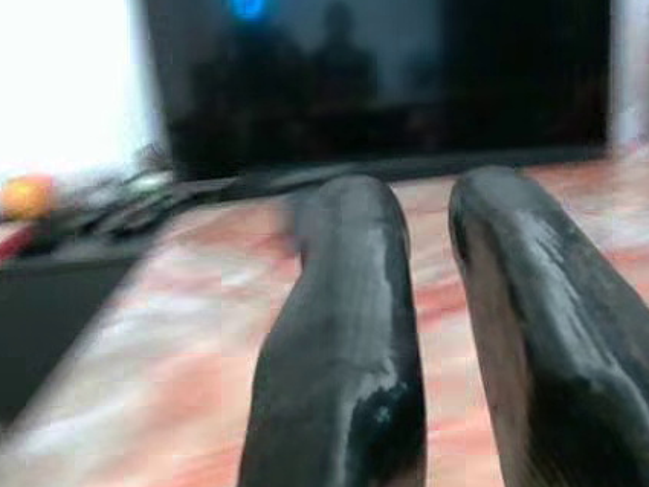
Along the camera's viewing axis, point (211, 478) is 12.5 inches out.
The straight-line distance between point (90, 342) and point (527, 222) is 18.8 inches.
Point (527, 222) sits 2.9 inches from the camera.
